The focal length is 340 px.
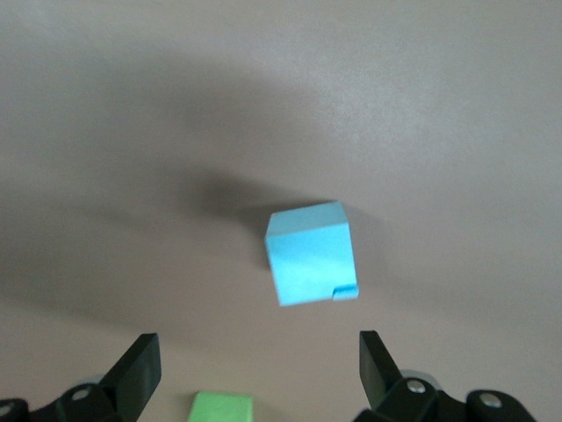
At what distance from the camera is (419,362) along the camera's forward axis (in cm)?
34.7

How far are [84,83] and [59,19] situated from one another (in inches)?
1.85

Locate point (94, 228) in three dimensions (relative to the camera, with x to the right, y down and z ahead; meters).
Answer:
(-0.176, 0.015, 0.314)

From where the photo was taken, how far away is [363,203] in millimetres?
297

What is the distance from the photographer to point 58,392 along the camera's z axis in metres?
0.380

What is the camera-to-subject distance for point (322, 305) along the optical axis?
0.331 m

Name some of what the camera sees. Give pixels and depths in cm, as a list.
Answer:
- light blue block (312,254): 25.6 cm

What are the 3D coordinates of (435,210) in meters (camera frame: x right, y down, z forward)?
(0.133, -0.002, 0.296)

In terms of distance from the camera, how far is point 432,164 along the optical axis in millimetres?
284

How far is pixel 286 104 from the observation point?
27.3cm

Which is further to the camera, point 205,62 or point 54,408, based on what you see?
point 205,62

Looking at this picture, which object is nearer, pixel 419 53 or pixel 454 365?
pixel 419 53

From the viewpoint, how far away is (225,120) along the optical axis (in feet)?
0.917

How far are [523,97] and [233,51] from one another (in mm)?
230

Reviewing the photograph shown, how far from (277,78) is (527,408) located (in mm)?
421

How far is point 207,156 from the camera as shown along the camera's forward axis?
0.289m

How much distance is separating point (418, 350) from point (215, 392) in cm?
22.1

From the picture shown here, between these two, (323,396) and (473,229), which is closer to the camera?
(473,229)
